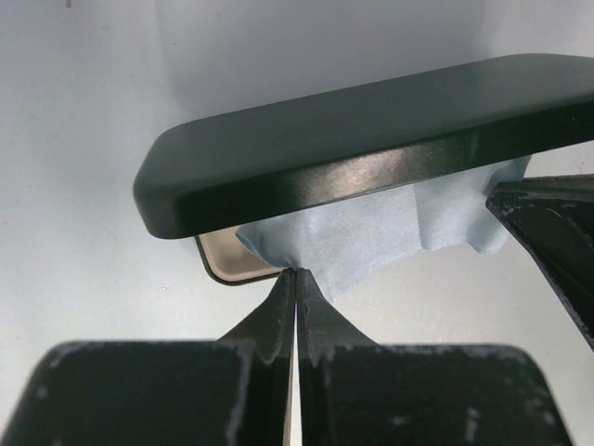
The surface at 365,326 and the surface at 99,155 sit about 18 cm from each other.
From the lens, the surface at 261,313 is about 10 cm away.
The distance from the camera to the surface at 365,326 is 23 cm.
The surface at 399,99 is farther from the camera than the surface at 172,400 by 10 cm.
